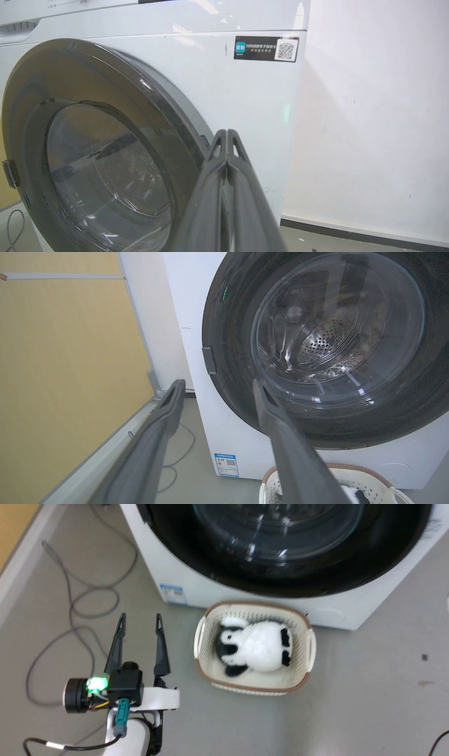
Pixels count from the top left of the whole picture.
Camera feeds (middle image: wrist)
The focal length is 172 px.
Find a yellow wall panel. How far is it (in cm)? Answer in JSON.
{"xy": [70, 356], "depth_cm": 65.6}
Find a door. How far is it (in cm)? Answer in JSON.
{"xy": [227, 356], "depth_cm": 37.4}
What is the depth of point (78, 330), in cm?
68.2
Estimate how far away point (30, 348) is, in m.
0.531
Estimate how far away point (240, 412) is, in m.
0.416
